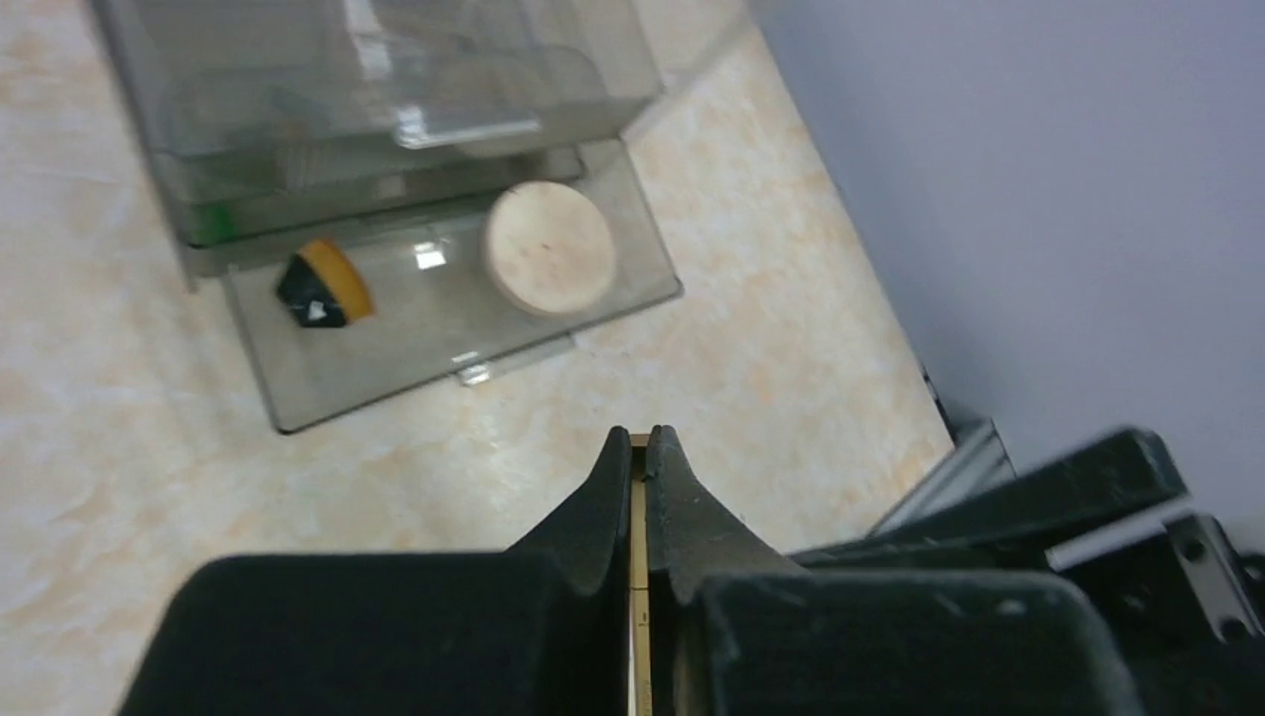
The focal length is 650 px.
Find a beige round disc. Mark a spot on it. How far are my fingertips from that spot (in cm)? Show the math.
Where the fingertips would meet: at (643, 442), depth ≈ 14.9 cm
Beige round disc: at (546, 234), depth ≈ 40.7 cm
Ahead = object depth - fingertip depth = 40.7 - 14.9 = 25.8 cm
Right of the fingertips ≈ -6.1 cm
Down from the fingertips ≈ -9.7 cm
Straight-line distance = √(ahead² + right² + down²) = √(25.8² + (-6.1)² + (-9.7)²) = 28.2 cm
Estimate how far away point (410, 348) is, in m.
0.420
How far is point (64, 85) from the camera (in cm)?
35.4
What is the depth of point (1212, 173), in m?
0.492
